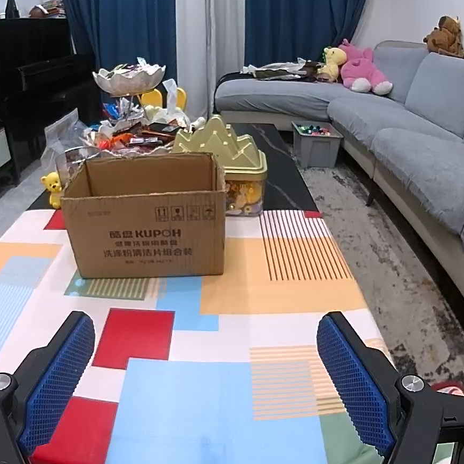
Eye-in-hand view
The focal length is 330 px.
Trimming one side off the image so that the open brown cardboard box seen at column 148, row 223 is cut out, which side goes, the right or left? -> left
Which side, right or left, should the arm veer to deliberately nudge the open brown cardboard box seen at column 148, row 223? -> left
